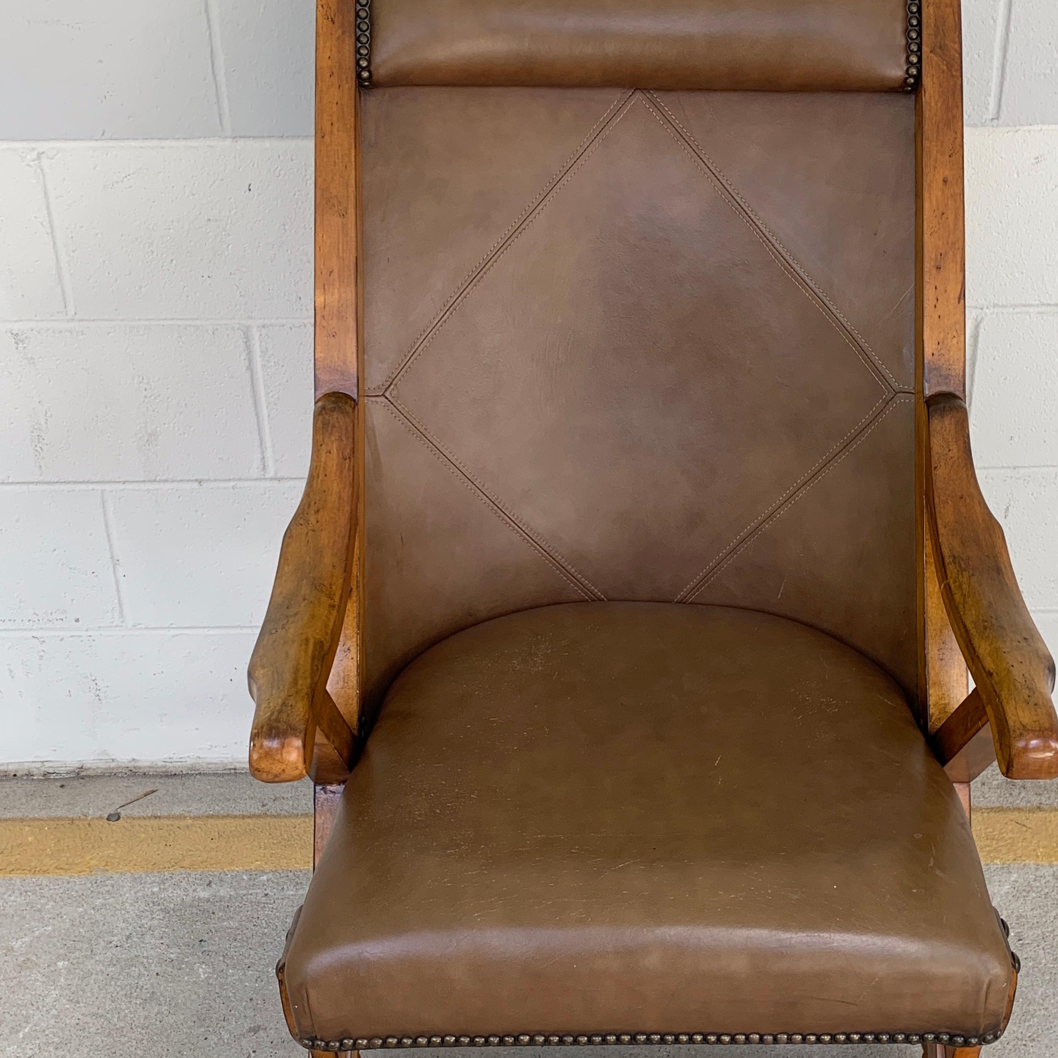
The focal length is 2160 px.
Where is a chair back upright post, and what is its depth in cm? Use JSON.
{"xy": [338, 268], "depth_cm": 186.3}
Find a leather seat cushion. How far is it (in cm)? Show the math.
Position in the image: (644, 843)
Endpoints: (328, 843), (971, 843)
Size in pixels = 971 − 328 = 643 px
Actual size ≈ 48.5 cm
Distance from the camera = focal length × actual size / size in pixels = 2160 × 48.5 / 643 = 162.9 cm
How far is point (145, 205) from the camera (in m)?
2.153
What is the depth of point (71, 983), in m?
2.124
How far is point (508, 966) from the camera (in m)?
1.585
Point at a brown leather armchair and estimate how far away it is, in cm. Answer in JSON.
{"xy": [641, 535], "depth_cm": 194.9}
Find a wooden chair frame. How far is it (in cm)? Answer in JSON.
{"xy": [952, 634], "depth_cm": 183.1}
